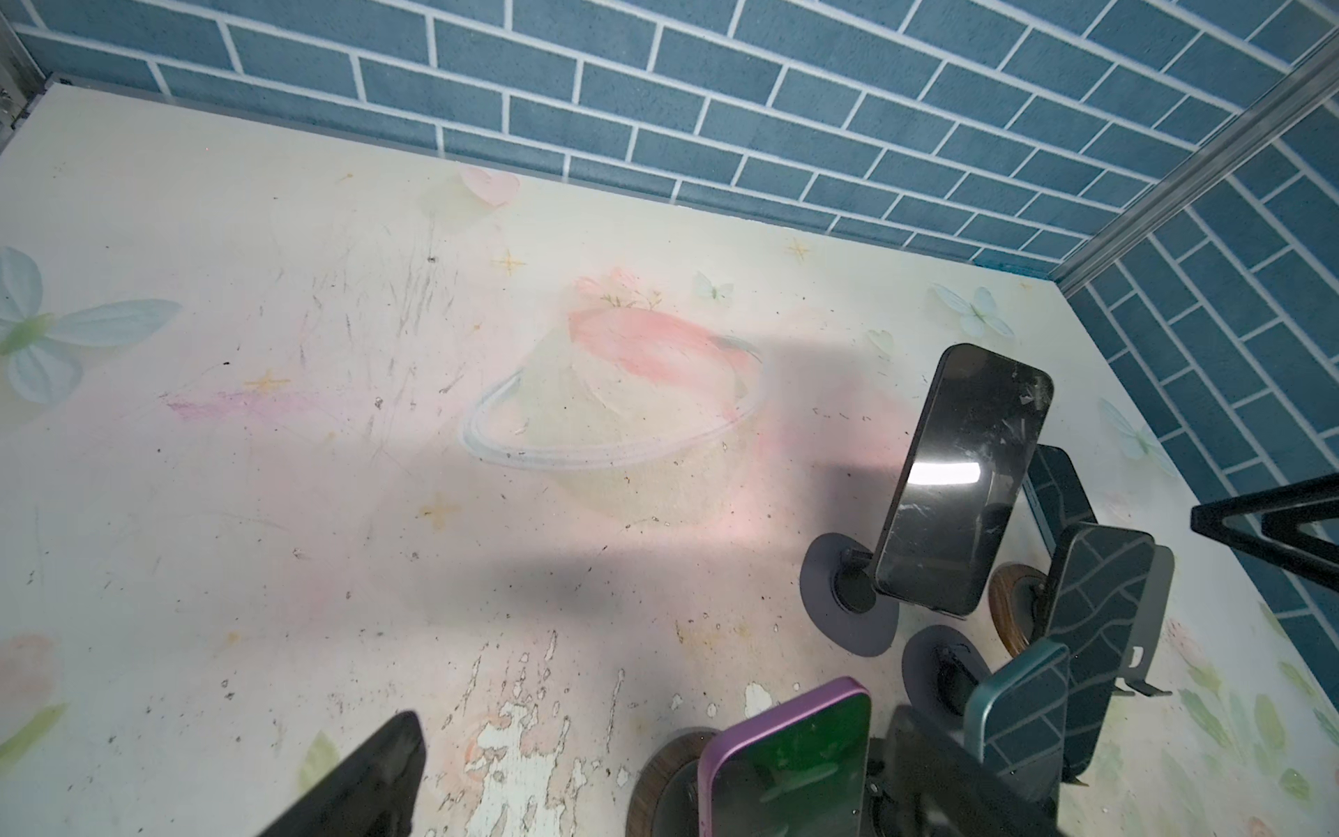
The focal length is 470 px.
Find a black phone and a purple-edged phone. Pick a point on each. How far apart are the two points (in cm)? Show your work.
Black phone: pixel (987, 402), depth ≈ 27.8 cm
Purple-edged phone: pixel (783, 765), depth ≈ 16.2 cm
Offset in the image plane ≈ 20.1 cm
Depth offset = 27.8 - 16.2 = 11.6 cm
Total distance = √(offset in the image plane² + depth offset²) = √(20.1² + 11.6²) = 23.2 cm
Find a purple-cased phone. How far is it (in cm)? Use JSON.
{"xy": [764, 725], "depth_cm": 15.8}
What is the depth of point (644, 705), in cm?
28.2
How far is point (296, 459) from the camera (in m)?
0.290
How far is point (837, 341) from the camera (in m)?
0.490
